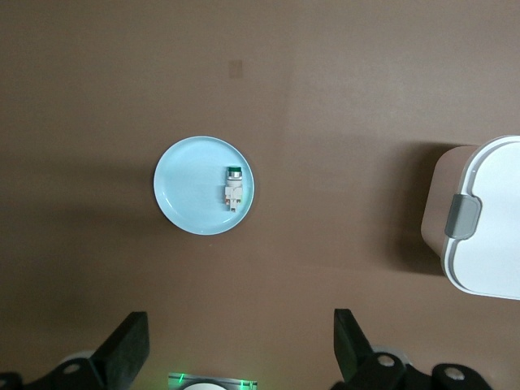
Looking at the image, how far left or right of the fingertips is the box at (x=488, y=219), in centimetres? right by 33.1
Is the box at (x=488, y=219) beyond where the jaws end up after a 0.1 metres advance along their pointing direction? Yes.
